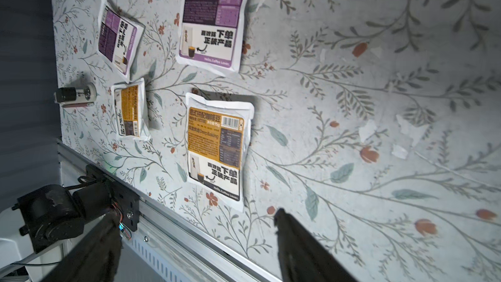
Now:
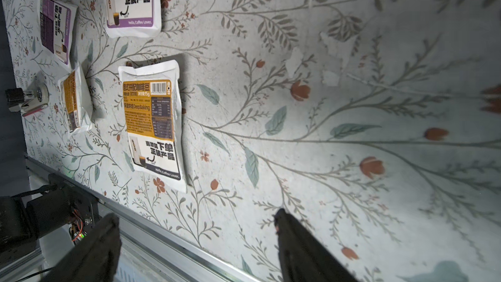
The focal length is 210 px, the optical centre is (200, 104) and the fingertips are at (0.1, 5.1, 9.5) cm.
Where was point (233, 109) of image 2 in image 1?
[300, 153]
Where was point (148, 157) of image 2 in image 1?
[208, 175]
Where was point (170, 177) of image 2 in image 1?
[229, 196]
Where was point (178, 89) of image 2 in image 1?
[250, 127]
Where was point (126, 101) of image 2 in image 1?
[192, 124]
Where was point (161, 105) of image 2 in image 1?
[231, 137]
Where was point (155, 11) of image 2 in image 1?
[234, 56]
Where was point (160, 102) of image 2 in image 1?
[231, 135]
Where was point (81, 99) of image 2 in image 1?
[142, 111]
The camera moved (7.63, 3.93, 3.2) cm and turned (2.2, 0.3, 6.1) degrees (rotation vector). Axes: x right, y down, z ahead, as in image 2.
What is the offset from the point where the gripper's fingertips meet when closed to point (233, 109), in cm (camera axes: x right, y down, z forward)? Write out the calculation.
In image 1: (300, 153)
Lens distortion: small
Without the rotation = (300, 153) rotated by (-2.2, -0.3, -6.1) degrees = (305, 150)
Disparity in x = 305 - 233 = 72 px
Pixels from centre = 305 - 200 = 105 px
Depth = (focal length * move right - pixels from centre * move ahead) / disparity = (210 * 7.63 - 105 * 3.2) / 72 = (1602.3 - 336) / 72 = 1266.3 / 72 = 17.6 cm
Right of the camera = (x - centre x) * depth / focal length = (233 - 200) * 17.6 / 210 = 2.8 cm
Down from the camera = (y - centre y) * depth / focal length = (109 - 104) * 17.6 / 210 = 0.4 cm
Offset = (right, down, depth) - fingertips = (2.8, 0.4, 17.6) - (0.1, 5.1, 9.5) = (2.7, -4.7, 8.1) cm
Between the fingers? no
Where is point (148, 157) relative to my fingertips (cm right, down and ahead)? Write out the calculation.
In image 1: (208, 175)
Lens distortion: small
Without the rotation = (208, 175) rotated by (-2.2, -0.3, -6.1) degrees = (215, 183)
Disparity in x = 215 - 148 = 67 px
Pixels from centre = 215 - 200 = 15 px
Depth = (focal length * move right - pixels from centre * move ahead) / disparity = (210 * 7.63 - 15 * 3.2) / 67 = (1602.3 - 48) / 67 = 1554.3 / 67 = 23.2 cm
Right of the camera ~ -5.7 cm
Down from the camera ~ 5.4 cm
Offset = (right, down, depth) - fingertips = (-5.7, 5.4, 23.2) - (0.1, 5.1, 9.5) = (-5.8, 0.3, 13.7) cm
Between the fingers? no
